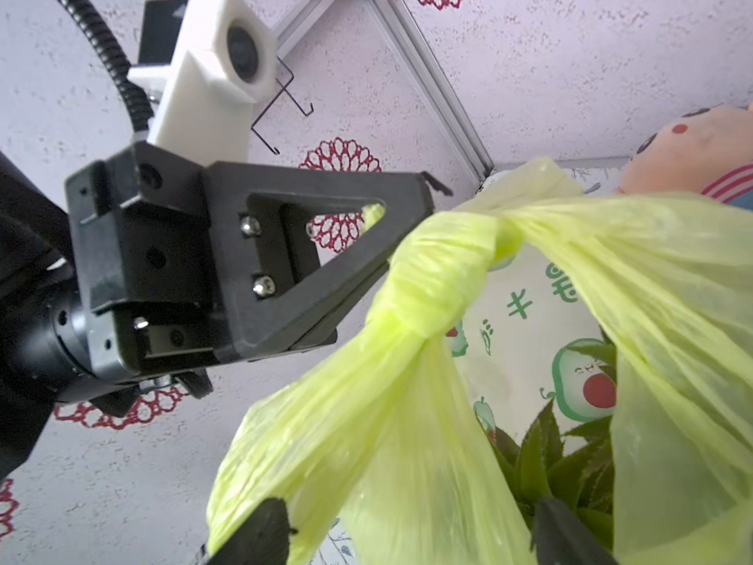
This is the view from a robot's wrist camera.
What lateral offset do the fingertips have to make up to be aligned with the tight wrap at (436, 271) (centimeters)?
Right 0.6 cm
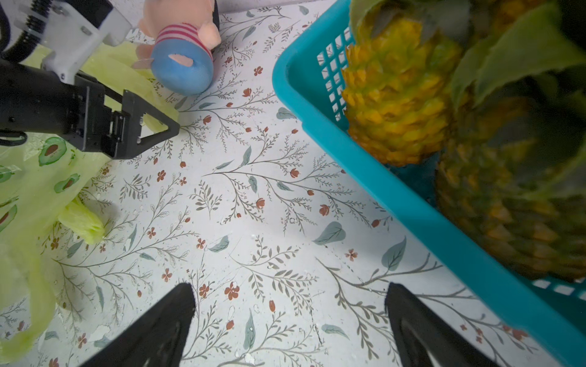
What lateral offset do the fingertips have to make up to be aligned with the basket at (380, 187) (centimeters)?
Right 4.9 cm
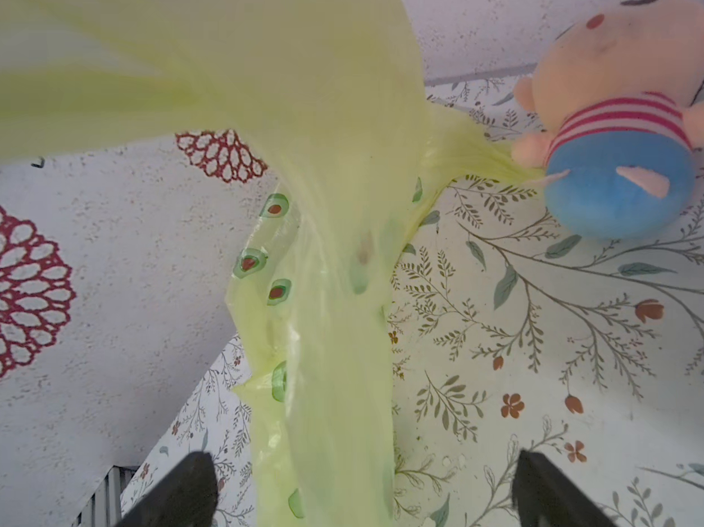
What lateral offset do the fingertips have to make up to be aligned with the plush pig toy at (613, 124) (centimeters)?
Right 15.7 cm
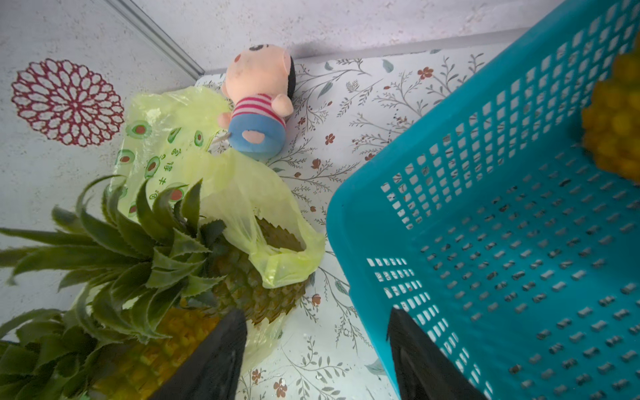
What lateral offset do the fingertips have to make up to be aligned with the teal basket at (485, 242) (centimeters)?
Right 15.1 cm
